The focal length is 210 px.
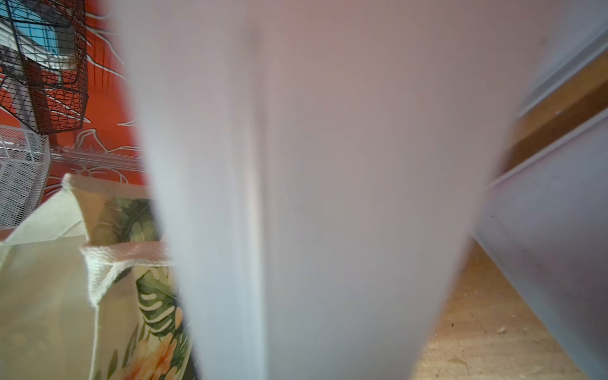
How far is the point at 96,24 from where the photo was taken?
460 mm

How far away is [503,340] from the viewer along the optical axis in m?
0.12

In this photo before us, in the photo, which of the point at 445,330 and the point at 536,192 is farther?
the point at 445,330

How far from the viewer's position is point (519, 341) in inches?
4.63

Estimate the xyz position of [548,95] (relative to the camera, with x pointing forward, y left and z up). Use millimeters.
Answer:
(114, -135, 45)

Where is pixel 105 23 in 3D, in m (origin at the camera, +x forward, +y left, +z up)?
(0.465, 0.422, 0.331)

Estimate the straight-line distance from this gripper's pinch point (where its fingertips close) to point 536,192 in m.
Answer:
0.14

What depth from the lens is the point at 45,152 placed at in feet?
1.94

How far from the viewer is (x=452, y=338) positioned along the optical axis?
141 millimetres

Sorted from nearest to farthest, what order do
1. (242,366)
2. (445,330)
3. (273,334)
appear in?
(242,366) → (273,334) → (445,330)

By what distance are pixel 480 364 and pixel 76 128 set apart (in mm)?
912

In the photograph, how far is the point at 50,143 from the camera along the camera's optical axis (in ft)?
1.96

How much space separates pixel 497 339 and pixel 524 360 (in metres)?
0.01

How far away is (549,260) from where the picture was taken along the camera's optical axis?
0.11 meters

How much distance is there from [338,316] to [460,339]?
0.12 m

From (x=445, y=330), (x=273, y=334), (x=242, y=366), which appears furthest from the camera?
(x=445, y=330)

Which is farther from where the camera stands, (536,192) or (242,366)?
(536,192)

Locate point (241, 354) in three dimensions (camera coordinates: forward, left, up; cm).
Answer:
(6.4, 1.7, -4.8)

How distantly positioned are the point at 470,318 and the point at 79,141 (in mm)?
990

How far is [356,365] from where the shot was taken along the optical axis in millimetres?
60

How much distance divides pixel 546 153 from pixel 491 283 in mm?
74

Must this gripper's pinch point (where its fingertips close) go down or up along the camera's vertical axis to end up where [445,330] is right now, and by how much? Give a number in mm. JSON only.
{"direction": "down", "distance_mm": 41}

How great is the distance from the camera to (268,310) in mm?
77

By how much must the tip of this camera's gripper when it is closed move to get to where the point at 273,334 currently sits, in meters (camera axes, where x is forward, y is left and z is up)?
(0.011, 0.013, -0.019)

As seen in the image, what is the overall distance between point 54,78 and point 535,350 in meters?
0.70
